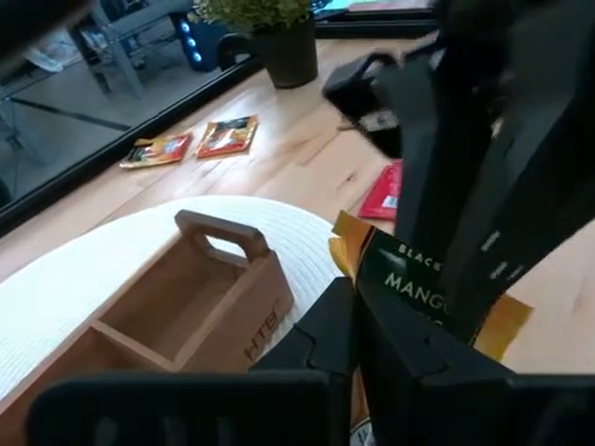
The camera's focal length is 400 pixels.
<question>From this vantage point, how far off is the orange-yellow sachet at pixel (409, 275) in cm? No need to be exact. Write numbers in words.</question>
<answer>Eleven centimetres</answer>
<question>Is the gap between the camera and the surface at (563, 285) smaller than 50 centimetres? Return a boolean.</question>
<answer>True</answer>
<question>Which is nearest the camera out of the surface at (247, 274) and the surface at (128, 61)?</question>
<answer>The surface at (247, 274)</answer>
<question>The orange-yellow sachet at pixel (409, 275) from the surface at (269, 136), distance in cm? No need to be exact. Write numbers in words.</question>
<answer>Thirty-seven centimetres</answer>
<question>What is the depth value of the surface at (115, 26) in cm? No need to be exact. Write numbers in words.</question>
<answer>Three hundred thirteen centimetres</answer>
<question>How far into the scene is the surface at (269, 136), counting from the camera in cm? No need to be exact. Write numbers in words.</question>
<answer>Forty-six centimetres</answer>
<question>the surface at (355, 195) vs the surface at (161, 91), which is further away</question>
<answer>The surface at (161, 91)</answer>
